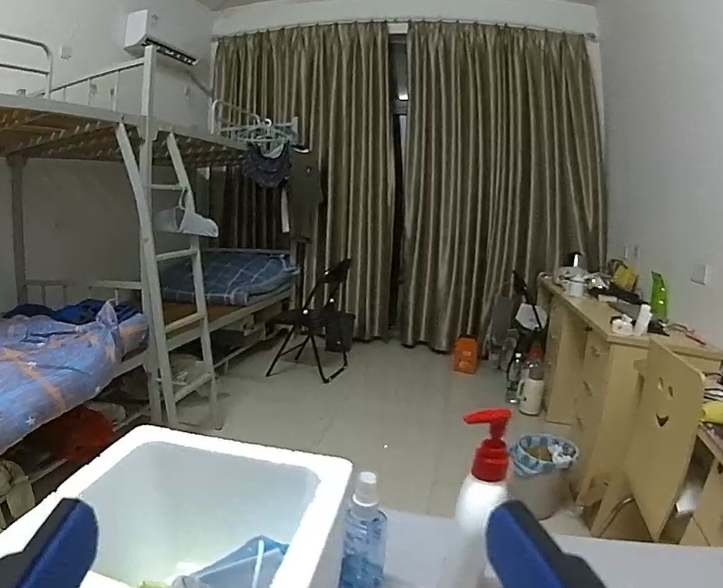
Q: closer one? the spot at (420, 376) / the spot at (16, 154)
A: spot at (16, 154)
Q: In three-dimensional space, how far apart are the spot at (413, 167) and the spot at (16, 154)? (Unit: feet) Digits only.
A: 8.9
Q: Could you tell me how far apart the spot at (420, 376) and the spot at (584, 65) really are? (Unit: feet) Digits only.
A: 9.0
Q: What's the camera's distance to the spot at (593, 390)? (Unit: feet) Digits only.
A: 5.5
